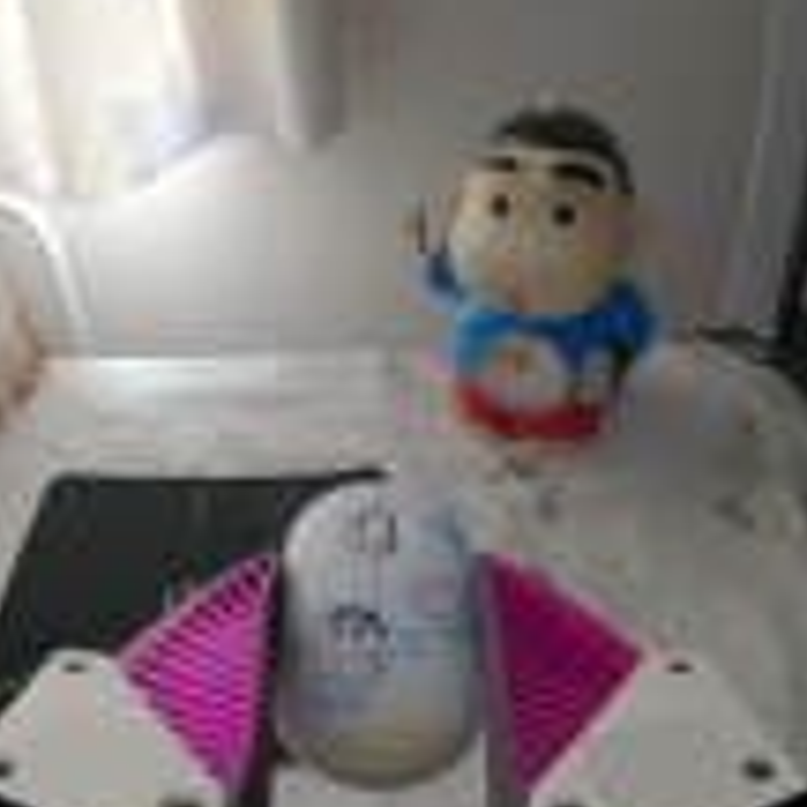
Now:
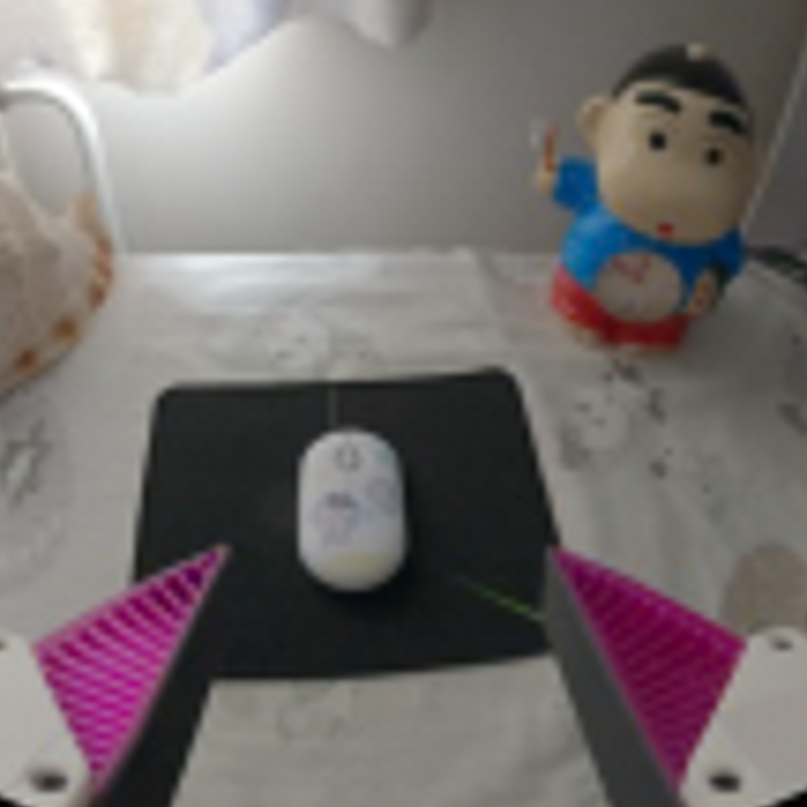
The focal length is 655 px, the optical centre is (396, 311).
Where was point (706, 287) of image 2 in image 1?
[597, 368]
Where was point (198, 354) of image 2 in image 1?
[94, 447]
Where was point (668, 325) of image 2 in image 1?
[569, 415]
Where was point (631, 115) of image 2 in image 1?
[479, 185]
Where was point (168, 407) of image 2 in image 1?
[56, 491]
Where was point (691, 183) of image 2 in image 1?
[543, 247]
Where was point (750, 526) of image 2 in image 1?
[652, 637]
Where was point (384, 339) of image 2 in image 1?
[266, 438]
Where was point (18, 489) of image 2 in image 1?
out of view
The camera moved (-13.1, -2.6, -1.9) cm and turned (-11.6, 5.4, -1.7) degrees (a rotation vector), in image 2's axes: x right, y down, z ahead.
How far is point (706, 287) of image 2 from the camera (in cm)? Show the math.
Same point in image 1: (597, 368)
Lens distortion: too large to triangulate
Depth by eye ≈ 43.2 cm
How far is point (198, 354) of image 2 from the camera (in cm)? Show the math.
Same point in image 1: (94, 447)
Lens distortion: too large to triangulate
Depth by eye ≈ 45.9 cm
